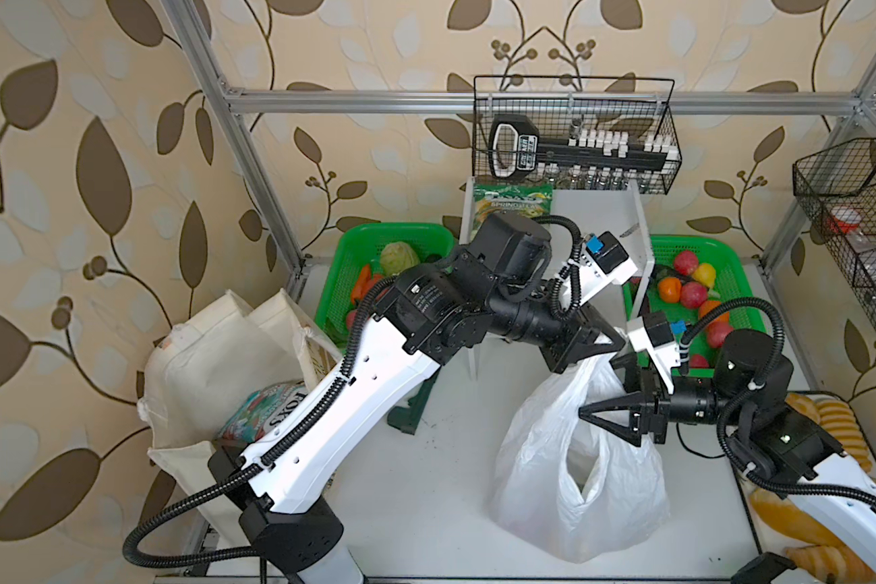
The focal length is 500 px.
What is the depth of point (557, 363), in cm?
51.4
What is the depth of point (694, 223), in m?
1.17
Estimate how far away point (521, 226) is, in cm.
44.5
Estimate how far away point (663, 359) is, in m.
0.58
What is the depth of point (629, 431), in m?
0.57
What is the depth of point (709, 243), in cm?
113.6
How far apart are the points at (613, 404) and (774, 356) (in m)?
0.17
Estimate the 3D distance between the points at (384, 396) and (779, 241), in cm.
110.2
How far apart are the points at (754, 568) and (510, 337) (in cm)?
49.5
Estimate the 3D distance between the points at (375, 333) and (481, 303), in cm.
9.9
